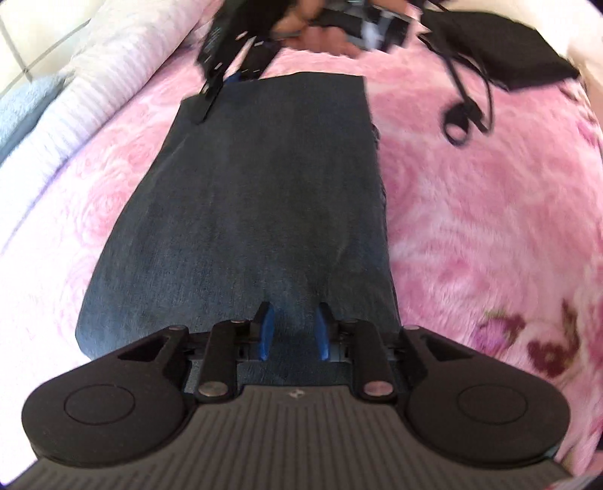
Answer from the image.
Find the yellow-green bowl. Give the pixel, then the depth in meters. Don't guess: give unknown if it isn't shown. unknown
